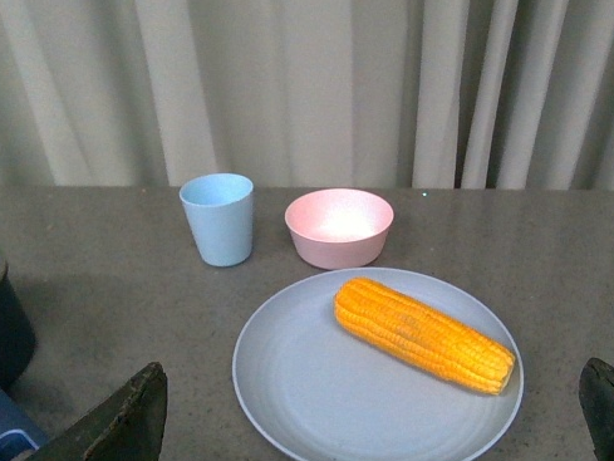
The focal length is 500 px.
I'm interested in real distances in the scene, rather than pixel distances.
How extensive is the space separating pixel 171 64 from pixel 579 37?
0.503 m

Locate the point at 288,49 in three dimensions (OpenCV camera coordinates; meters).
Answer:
(-0.022, -0.222, 0.633)

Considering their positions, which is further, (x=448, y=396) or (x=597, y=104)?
(x=597, y=104)

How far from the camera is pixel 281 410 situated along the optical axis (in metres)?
0.372

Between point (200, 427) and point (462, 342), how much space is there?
208 mm

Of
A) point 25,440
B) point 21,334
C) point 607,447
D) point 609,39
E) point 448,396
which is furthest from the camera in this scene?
point 609,39

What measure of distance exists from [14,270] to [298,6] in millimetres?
443

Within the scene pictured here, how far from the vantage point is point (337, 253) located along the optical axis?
524mm

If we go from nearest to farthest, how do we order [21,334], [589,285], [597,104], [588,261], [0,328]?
[0,328], [21,334], [589,285], [588,261], [597,104]

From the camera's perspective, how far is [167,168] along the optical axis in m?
0.744

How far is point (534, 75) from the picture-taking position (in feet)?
1.995

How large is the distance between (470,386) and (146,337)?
0.948 feet

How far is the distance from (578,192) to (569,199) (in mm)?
33

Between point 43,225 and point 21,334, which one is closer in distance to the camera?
point 21,334

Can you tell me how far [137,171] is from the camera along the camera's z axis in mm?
766

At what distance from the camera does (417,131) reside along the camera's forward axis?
677mm

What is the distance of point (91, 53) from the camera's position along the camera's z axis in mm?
664

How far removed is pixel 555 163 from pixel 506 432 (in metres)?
0.463

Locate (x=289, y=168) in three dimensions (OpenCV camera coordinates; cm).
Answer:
(-2.5, -8.8, 73.6)

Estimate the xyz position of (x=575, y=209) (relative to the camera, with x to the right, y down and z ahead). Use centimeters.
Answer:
(36.3, -2.9, 65.9)

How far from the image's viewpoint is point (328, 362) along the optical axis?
1.360 ft

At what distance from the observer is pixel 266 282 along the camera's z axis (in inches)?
20.97

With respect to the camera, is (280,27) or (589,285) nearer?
(589,285)
